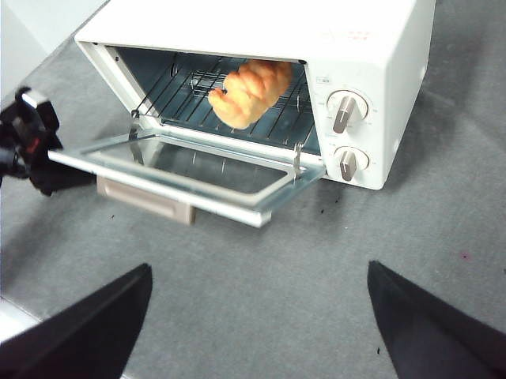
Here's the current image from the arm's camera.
Query: If a divider were set up midway between the bread at (249, 90) and the oven at (371, 47), which compartment would the bread at (249, 90) end up in, from the camera's view: right or left?
Result: Left
Query: To give the oven at (371, 47) more sideways clearance from the bread at (249, 90), which way should the oven at (371, 47) be slid in the image, right or left?
Result: Right
